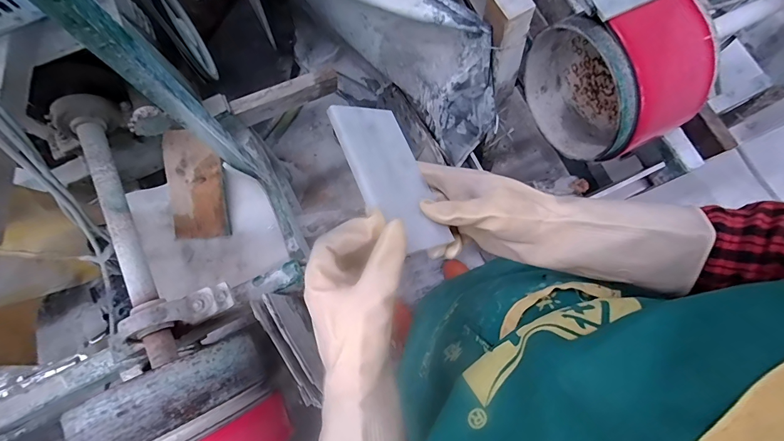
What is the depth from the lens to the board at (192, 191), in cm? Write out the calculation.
Opposite edges: (188, 130), (202, 238)
Actual size parallel to the image plane ~ 24.8 cm
Size in pixels = sqrt((202 - 188)**2 + (238 - 130)**2) = 109 px
Focal length ~ 360 px
Depth = focal length * actual size / size in pixels = 360 * 24.8 / 109 = 81.9 cm
